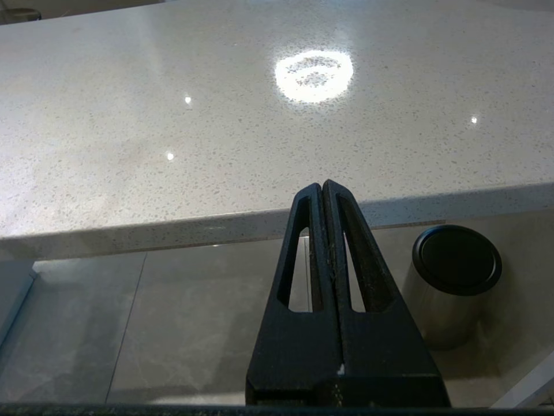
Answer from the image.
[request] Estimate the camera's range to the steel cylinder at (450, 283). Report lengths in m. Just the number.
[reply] 0.830
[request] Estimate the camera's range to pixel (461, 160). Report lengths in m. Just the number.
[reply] 0.350
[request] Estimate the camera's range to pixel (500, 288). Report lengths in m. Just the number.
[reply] 0.920
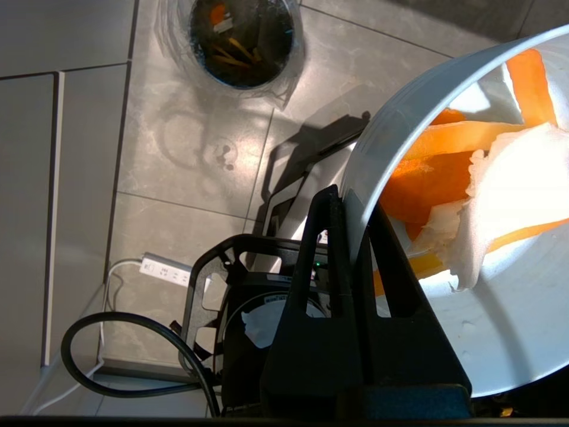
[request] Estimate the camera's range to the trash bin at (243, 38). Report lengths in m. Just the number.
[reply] 0.825
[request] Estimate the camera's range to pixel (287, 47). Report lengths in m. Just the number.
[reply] 0.735
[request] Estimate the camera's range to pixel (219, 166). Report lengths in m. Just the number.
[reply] 1.114
